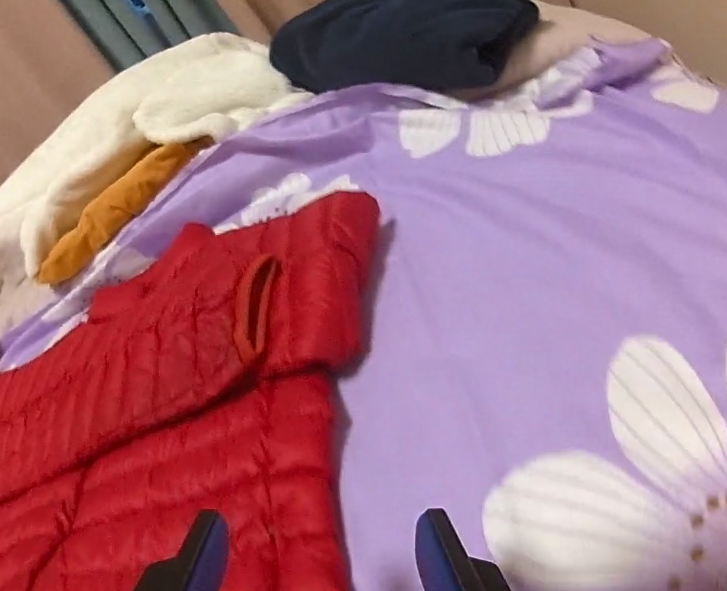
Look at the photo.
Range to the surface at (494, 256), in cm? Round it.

27 cm

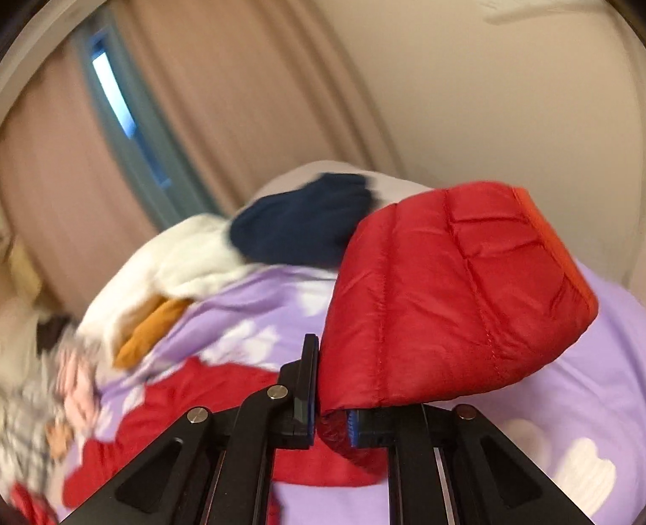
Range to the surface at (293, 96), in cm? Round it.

103 cm

